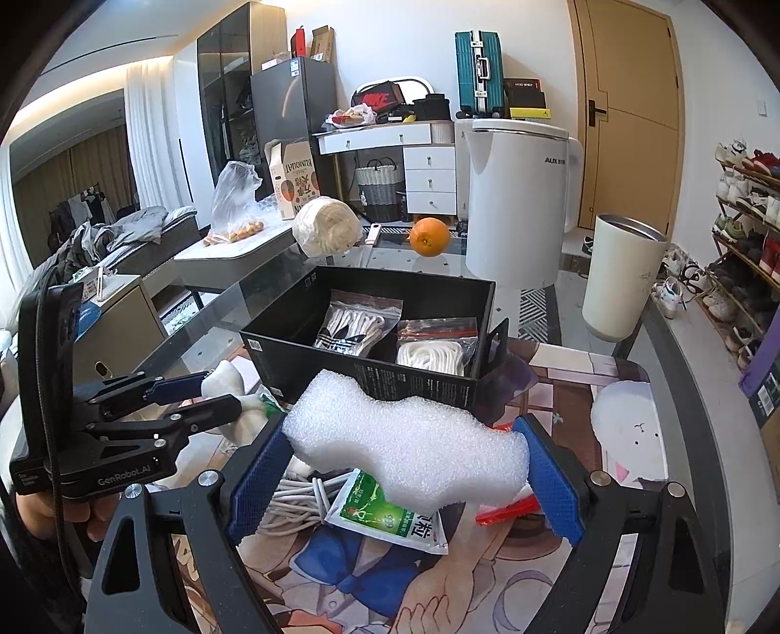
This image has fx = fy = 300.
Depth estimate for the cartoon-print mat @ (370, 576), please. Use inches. 5.2 in
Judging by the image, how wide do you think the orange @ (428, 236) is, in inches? 2.5 in
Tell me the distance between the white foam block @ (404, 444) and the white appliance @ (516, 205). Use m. 0.329 m
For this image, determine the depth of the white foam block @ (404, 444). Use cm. 10.1 cm
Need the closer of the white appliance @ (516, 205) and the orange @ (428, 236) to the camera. the white appliance
